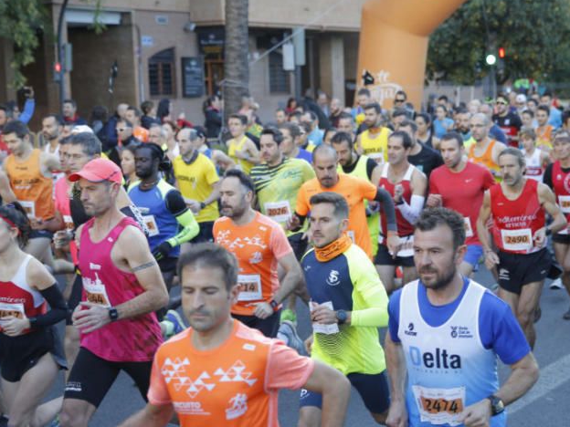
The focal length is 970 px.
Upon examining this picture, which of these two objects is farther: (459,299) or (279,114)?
(279,114)

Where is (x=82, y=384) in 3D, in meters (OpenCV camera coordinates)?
(-1.08, 0.91, 5.22)

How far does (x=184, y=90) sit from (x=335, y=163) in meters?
28.5

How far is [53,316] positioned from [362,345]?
1787 mm

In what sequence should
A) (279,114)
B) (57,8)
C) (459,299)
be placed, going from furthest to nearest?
1. (57,8)
2. (279,114)
3. (459,299)

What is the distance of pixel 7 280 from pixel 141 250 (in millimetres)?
1084

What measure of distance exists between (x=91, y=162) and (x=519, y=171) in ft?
13.0

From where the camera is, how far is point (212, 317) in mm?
3493

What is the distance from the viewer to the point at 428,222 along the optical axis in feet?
13.3

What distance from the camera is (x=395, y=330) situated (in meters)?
4.25

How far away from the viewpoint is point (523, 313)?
7735 millimetres

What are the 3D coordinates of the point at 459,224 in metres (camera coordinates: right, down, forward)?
(0.74, 0.05, 4.12)

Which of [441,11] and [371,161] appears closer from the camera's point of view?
[371,161]

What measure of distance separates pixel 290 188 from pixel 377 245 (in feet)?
3.41

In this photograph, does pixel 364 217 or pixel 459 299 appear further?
pixel 364 217

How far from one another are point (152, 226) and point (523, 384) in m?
4.71

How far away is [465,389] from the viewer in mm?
4030

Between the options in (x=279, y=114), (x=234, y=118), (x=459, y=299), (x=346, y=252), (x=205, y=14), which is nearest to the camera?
(x=459, y=299)

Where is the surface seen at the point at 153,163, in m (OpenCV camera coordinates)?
(-1.08, -0.41, 8.01)

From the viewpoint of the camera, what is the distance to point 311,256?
568cm

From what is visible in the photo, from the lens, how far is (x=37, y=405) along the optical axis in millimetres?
5712

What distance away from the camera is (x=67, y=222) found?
8.93m

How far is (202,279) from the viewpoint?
351cm
